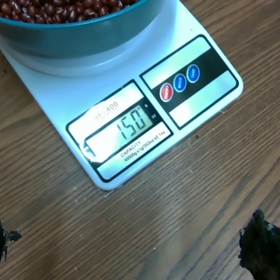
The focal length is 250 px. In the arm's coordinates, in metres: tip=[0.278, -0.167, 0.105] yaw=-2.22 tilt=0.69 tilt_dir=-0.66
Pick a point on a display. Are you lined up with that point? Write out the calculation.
Display: pixel (133, 124)
Spot straight below the gripper: (125, 214)
Gap right in the image ≈ 0.005 m
Gap up in the image ≈ 0.071 m
Image right, in the arm's axes = (cos(yaw), sin(yaw)) = (cos(-2.22), sin(-2.22)) = (-0.605, -0.797)
Image up, in the arm's axes = (-sin(yaw), cos(yaw)) = (0.797, -0.605)
Move = gap right × image right + gap up × image up = 0.005 × (-0.605, -0.797) + 0.071 × (0.797, -0.605) = (0.054, -0.047) m
New position = tip + move = (0.278, -0.167) + (0.054, -0.047) = (0.332, -0.214) m
Length of the move = √(0.054² + (-0.047)²) = 0.072 m
Lined up (within 0.02 m)? 0.072 ≥ 0.02, so no
